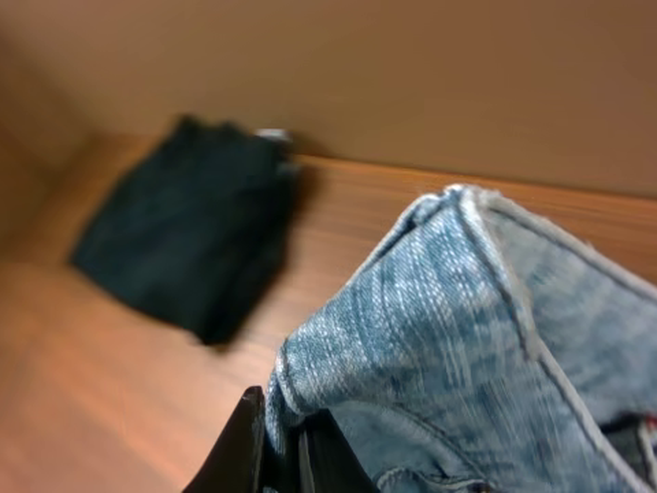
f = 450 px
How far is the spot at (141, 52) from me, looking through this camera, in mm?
520 mm.

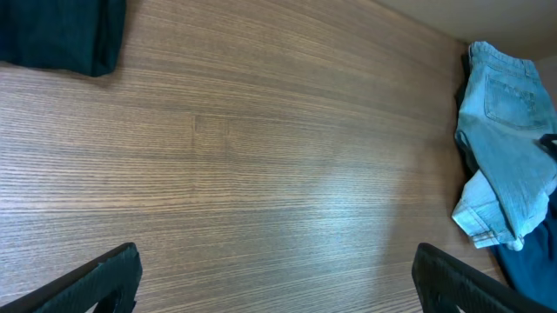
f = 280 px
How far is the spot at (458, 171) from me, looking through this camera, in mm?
528 mm.

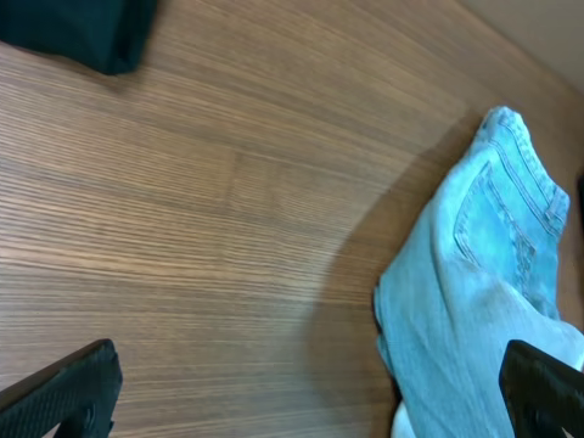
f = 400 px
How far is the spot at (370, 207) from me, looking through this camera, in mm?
351 mm.

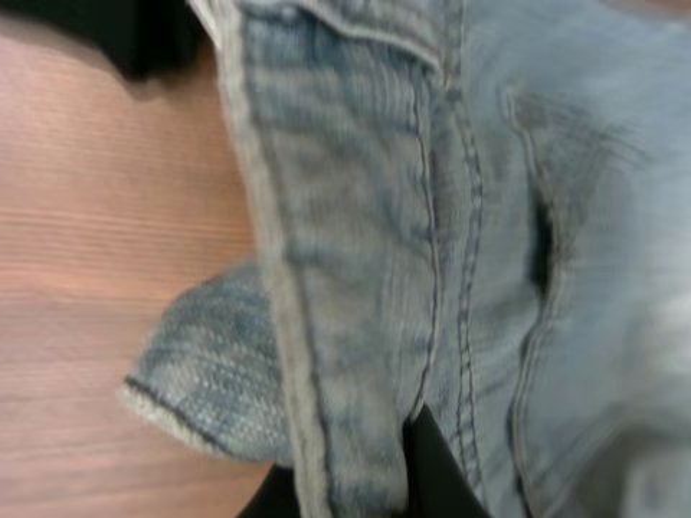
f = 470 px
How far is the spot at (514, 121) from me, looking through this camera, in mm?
159 mm.

